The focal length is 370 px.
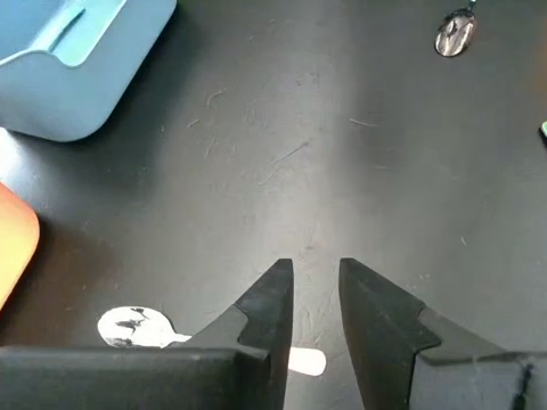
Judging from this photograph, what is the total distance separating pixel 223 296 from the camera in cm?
29.8

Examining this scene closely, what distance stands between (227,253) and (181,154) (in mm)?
115

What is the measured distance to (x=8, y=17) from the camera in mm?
424

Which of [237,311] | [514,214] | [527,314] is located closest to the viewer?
[237,311]

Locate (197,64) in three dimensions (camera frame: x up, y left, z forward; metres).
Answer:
(0.156, 0.084, 0.412)

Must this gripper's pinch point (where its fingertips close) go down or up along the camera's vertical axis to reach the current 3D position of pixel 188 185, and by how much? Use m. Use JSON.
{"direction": "up", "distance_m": 0.039}

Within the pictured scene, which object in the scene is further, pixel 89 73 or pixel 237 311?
pixel 89 73

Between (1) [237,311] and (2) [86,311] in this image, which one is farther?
(2) [86,311]

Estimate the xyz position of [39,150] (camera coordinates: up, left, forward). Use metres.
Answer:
(0.057, 0.247, 0.391)

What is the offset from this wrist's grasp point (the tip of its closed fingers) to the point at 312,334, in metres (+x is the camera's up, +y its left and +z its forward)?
(-0.078, -0.018, 0.168)

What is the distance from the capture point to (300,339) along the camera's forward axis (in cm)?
27.6

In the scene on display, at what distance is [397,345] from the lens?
0.064 m

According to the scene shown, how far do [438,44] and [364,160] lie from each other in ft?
0.521

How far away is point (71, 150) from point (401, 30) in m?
0.372

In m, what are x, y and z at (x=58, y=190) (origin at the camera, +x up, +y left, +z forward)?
(0.014, 0.212, 0.365)

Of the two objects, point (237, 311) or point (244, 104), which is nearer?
point (237, 311)

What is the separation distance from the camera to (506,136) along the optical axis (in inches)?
12.76

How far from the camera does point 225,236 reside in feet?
1.050

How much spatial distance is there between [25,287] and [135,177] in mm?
135

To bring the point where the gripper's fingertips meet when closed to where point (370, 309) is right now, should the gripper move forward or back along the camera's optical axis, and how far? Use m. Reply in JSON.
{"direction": "back", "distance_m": 0.034}

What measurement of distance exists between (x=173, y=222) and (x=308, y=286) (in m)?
0.133

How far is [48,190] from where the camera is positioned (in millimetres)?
367

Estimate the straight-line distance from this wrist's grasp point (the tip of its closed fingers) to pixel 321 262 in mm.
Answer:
193

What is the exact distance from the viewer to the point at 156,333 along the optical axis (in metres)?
0.283

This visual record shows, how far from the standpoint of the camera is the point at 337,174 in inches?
13.00

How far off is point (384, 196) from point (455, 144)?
84mm

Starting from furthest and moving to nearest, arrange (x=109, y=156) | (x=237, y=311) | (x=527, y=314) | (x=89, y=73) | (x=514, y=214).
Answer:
(x=109, y=156), (x=89, y=73), (x=514, y=214), (x=527, y=314), (x=237, y=311)
